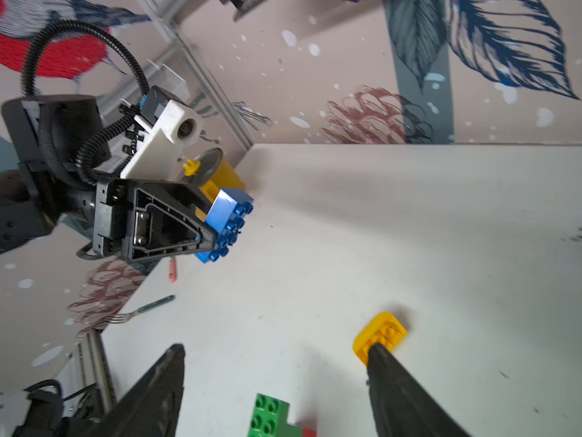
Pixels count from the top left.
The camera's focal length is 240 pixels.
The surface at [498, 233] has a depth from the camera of 34.0 centimetres.
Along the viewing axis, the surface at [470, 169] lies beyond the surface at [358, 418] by 12.1 centimetres.
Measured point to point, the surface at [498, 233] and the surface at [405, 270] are 12.2 centimetres apart.
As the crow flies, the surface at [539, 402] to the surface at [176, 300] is 59.7 centimetres.
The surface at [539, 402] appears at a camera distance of 24.2 centimetres.
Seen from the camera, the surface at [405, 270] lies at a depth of 36.7 centimetres.
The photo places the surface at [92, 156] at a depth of 22.2 centimetres.
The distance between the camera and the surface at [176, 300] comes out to 56.6 centimetres.
